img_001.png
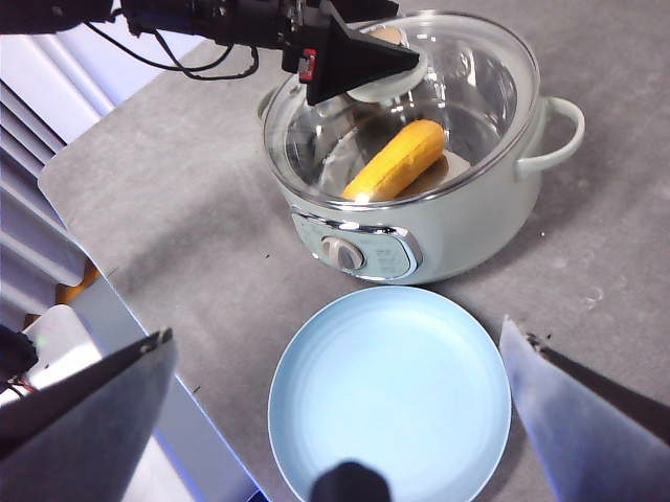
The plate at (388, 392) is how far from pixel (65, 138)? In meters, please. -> Measured in 3D, the distance from pixel (65, 138) to the plate at (388, 392) is 1.349 meters.
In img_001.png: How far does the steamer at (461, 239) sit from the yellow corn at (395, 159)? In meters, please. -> As the crow flies, the yellow corn at (395, 159) to the steamer at (461, 239) is 0.107 meters.
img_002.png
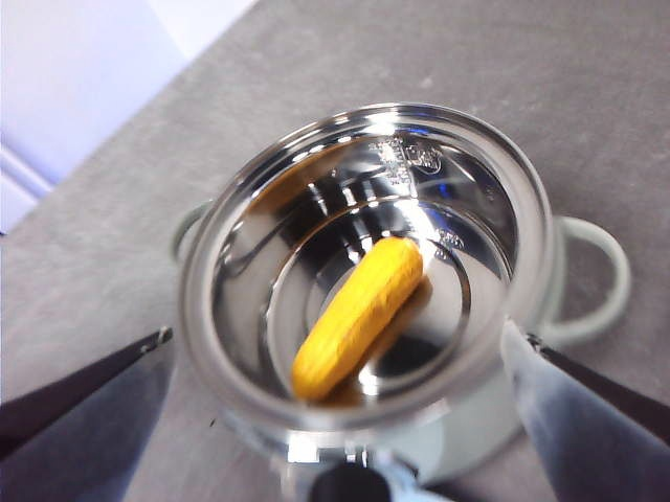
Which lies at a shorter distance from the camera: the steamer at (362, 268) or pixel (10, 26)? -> The steamer at (362, 268) and pixel (10, 26) differ in depth, and the closer of them is the steamer at (362, 268).
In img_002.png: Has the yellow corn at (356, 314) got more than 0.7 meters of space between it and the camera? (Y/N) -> N
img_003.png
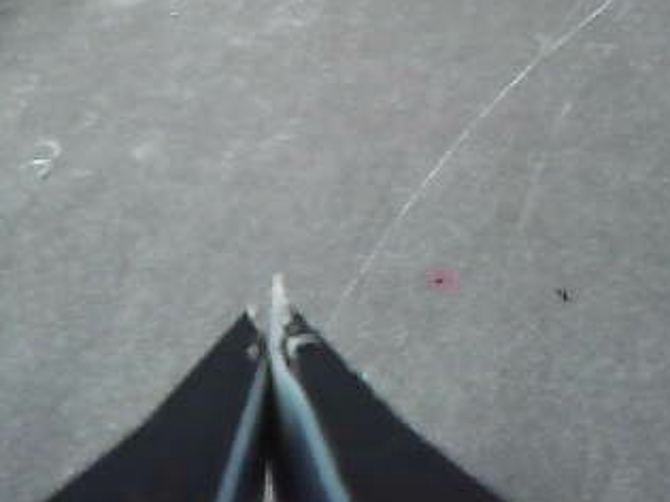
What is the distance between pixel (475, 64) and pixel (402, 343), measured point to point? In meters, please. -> The distance separating pixel (475, 64) and pixel (402, 343) is roughly 0.158 meters.
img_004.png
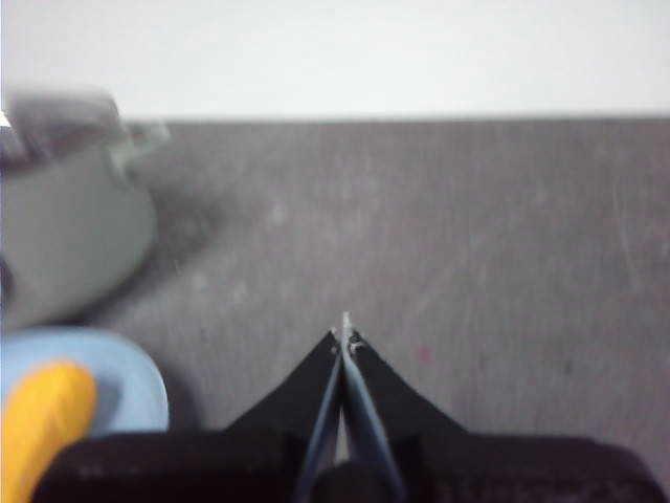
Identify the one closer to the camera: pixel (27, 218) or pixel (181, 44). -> Looking at pixel (27, 218) and pixel (181, 44), what sits nearer the lens is pixel (27, 218).
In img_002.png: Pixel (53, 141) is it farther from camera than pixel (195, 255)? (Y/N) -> Y
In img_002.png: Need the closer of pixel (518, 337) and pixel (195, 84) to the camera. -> Depth-wise, of pixel (518, 337) and pixel (195, 84), the nearer is pixel (518, 337).
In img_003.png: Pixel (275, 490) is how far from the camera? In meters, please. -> In camera coordinates, pixel (275, 490) has a depth of 0.119 meters.
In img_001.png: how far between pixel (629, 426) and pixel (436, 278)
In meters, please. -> Between pixel (629, 426) and pixel (436, 278), the distance is 0.341 meters.
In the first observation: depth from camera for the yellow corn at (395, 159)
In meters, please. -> The yellow corn at (395, 159) sits 0.444 meters from the camera.
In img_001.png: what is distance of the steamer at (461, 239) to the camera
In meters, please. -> The camera sees the steamer at (461, 239) at a depth of 0.387 meters.
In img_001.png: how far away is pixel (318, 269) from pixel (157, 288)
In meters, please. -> A string stretched from pixel (157, 288) to pixel (318, 269) would measure 0.198 meters.
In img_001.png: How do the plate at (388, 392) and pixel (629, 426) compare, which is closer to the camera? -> Between the plate at (388, 392) and pixel (629, 426), the lens is nearest to pixel (629, 426).
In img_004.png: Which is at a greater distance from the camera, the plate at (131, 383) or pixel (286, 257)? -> Of the pair the plate at (131, 383) and pixel (286, 257), the one farther out is pixel (286, 257).
